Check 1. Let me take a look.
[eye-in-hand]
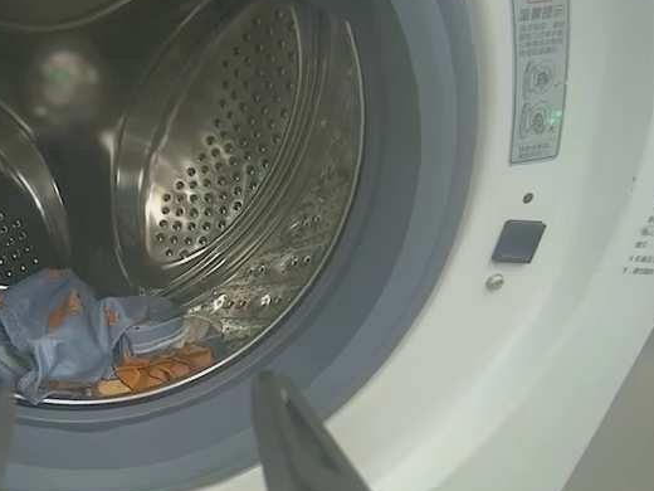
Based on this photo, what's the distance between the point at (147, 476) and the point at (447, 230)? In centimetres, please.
19.1

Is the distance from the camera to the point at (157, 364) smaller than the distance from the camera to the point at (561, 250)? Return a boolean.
False

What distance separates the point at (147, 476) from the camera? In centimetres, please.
30.6

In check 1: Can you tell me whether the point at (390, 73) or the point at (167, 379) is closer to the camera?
point at (390, 73)

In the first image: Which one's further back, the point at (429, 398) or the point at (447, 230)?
point at (429, 398)

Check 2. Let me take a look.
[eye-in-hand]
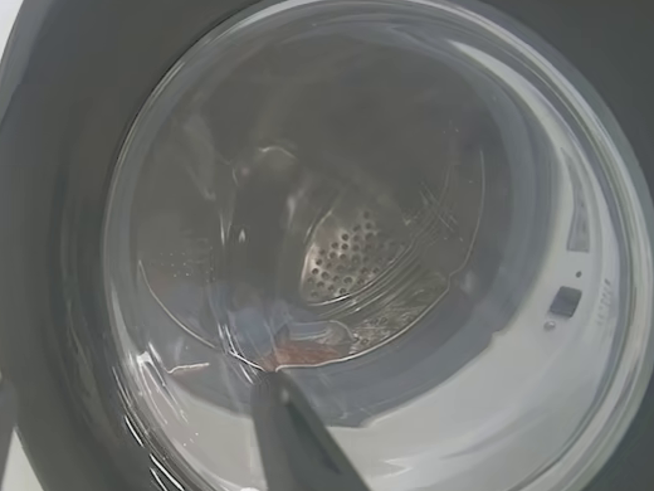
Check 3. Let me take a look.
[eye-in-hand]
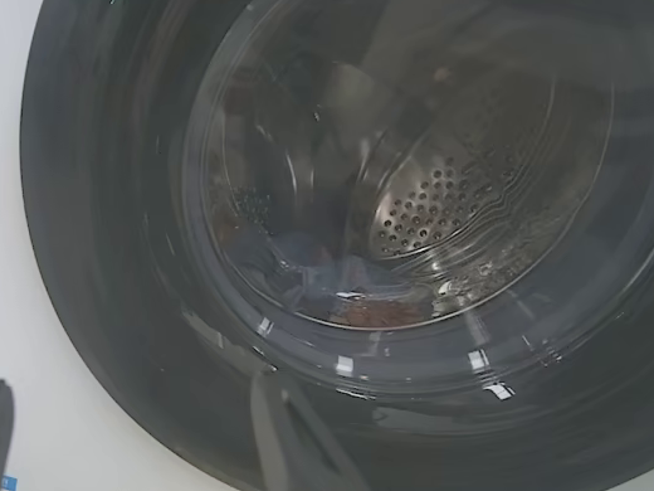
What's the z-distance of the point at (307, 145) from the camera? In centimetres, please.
40.3

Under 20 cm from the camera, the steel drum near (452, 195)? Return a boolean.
False

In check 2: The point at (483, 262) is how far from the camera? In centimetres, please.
49.0

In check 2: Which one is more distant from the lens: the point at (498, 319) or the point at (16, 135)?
point at (498, 319)

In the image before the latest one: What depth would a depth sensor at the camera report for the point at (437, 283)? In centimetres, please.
49.5

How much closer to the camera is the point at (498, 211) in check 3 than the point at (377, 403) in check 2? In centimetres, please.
7.8

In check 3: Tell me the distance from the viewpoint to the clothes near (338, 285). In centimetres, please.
45.0

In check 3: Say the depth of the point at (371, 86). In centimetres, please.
39.0

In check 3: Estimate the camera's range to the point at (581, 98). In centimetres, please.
39.2

